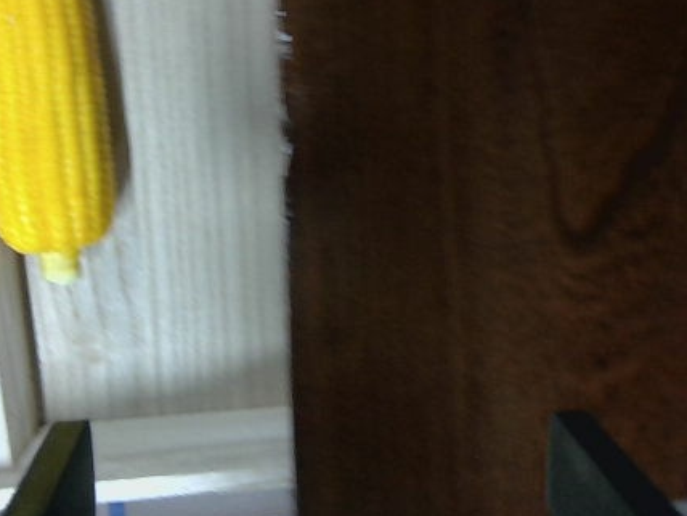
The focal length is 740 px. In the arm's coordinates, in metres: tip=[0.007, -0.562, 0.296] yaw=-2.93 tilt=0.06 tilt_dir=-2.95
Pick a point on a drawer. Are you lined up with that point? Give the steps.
Drawer: pixel (164, 346)
Spot straight below the gripper: (278, 299)
Offset right in the picture ≈ -0.044 m
Offset up in the picture ≈ -0.035 m
Picture right, in the arm's axes = (cos(yaw), sin(yaw)) = (cos(-2.93), sin(-2.93)) = (-0.978, -0.210)
Picture up, in the arm's axes = (-sin(yaw), cos(yaw)) = (0.210, -0.978)
Move = offset right * picture right + offset up * picture up = -0.044 * (-0.978, -0.210) + (-0.035) * (0.210, -0.978) = (0.036, 0.043) m
Goal = tip + move = (0.007, -0.562) + (0.036, 0.043) = (0.043, -0.519) m
Length of the move = sqrt(0.036^2 + 0.043^2) = 0.056 m
Lined up (within 0.02 m)? 0.056 >= 0.02, so no
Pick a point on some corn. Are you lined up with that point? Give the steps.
Corn: pixel (36, 73)
Spot straight below the gripper: (278, 299)
Offset right in the picture ≈ -0.086 m
Offset up in the picture ≈ 0.080 m
Picture right, in the arm's axes = (cos(yaw), sin(yaw)) = (cos(-2.93), sin(-2.93)) = (-0.978, -0.210)
Picture up, in the arm's axes = (-sin(yaw), cos(yaw)) = (0.210, -0.978)
Move = offset right * picture right + offset up * picture up = -0.086 * (-0.978, -0.210) + 0.080 * (0.210, -0.978) = (0.101, -0.060) m
Goal = tip + move = (0.007, -0.562) + (0.101, -0.060) = (0.108, -0.622) m
Length of the move = sqrt(0.101^2 + (-0.060)^2) = 0.117 m
Lined up (within 0.02 m)? 0.117 >= 0.02, so no
